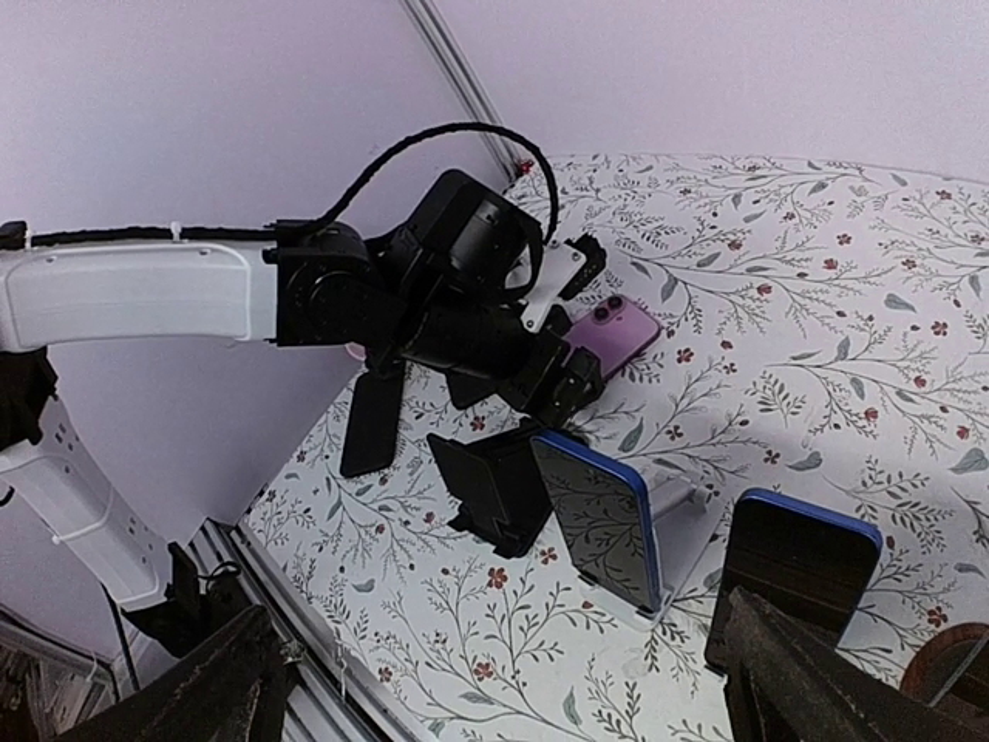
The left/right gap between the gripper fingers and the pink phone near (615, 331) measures eleven centimetres right.
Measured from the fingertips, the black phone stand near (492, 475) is twenty-six centimetres away.
